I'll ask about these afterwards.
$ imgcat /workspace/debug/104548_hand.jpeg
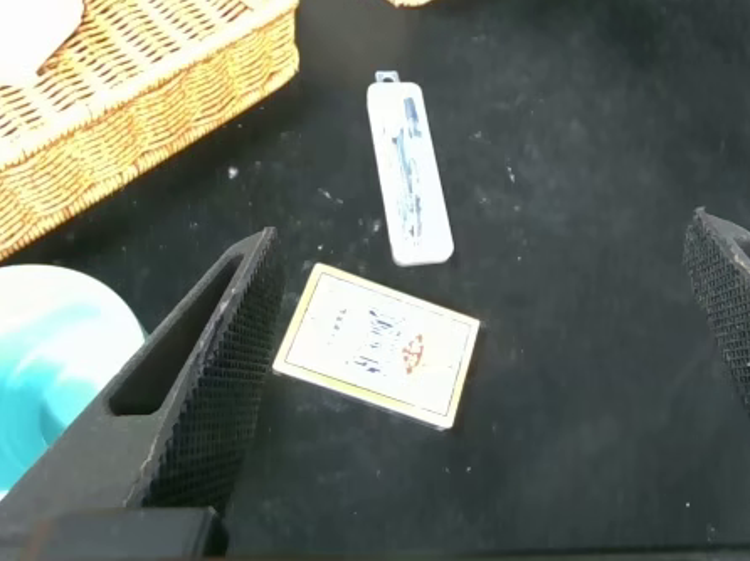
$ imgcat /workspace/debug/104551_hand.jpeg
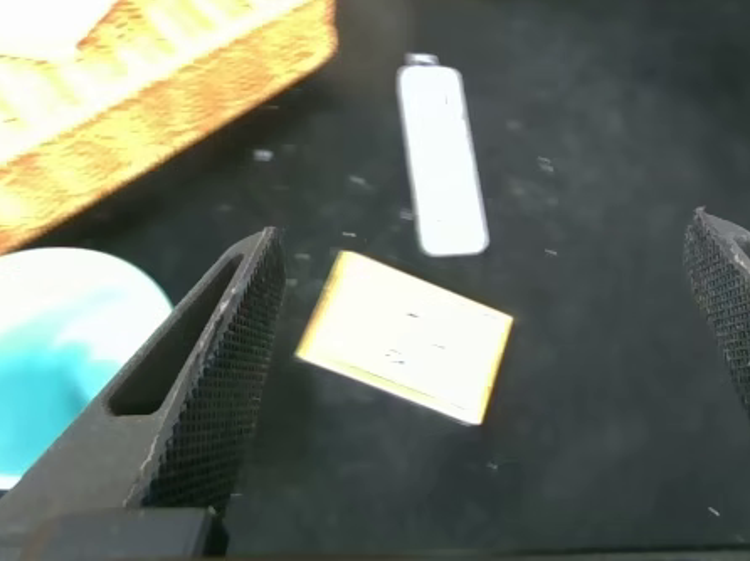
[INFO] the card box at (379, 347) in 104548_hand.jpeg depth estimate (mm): 288
